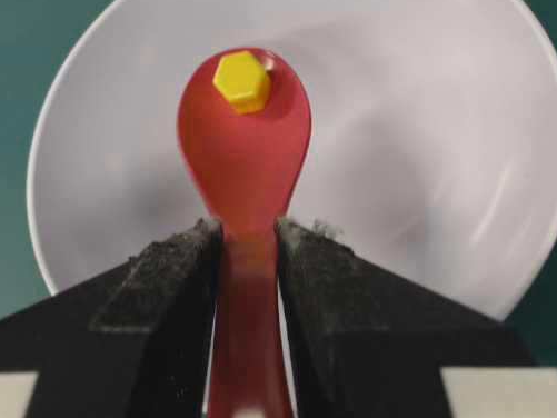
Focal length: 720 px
Point to a bowl, then give the depth in mm. Don't guess: give "n/a" if it isn't shown.

431,139, 247mm

Tell me how far into the scene the spot at pixel 38,1 sits, measured from the camera.

338mm.

Need depth of the spot at pixel 53,417 from the camera.

72mm.

what depth is the spoon seen at 247,173 at
Don't guess: give "n/a" if it isn't shown.

180mm.

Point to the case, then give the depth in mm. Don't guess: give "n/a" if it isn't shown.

n/a

